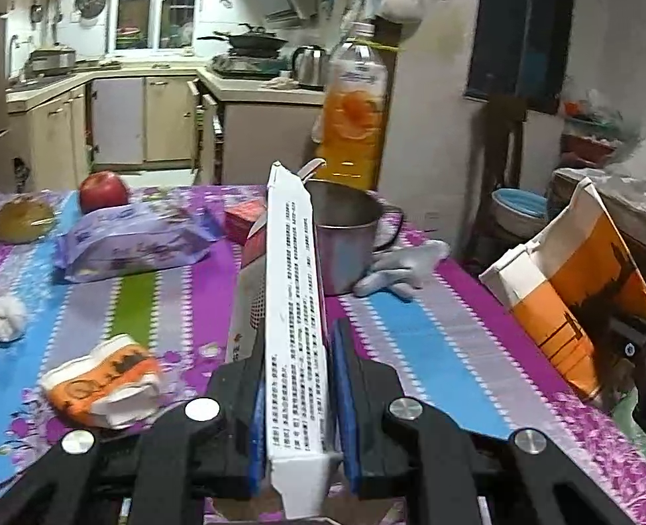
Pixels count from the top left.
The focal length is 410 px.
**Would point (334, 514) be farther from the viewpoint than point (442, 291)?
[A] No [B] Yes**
A

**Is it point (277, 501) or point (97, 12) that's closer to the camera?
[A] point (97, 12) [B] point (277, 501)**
B

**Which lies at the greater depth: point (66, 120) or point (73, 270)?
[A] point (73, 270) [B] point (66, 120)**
B

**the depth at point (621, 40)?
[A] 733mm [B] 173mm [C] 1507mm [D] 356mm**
C

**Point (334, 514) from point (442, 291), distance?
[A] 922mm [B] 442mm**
B

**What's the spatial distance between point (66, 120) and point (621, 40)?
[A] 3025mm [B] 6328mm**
A

